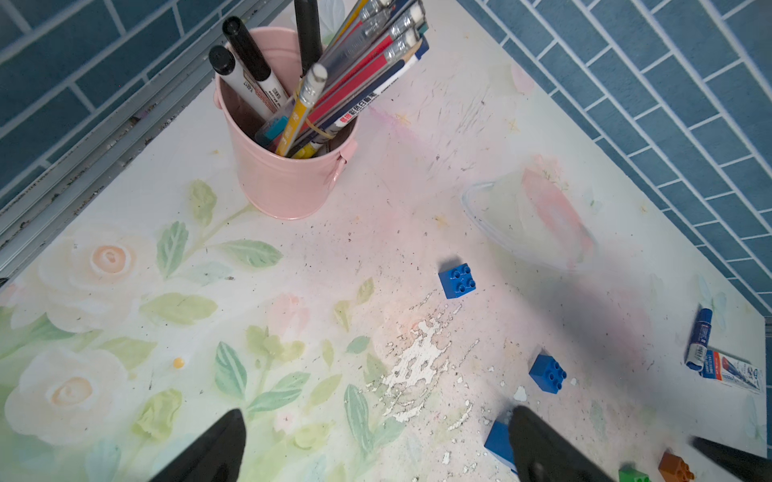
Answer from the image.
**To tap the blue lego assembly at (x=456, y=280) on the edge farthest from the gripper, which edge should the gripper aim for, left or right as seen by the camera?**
Right.

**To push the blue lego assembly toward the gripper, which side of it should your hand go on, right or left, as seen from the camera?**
Right.

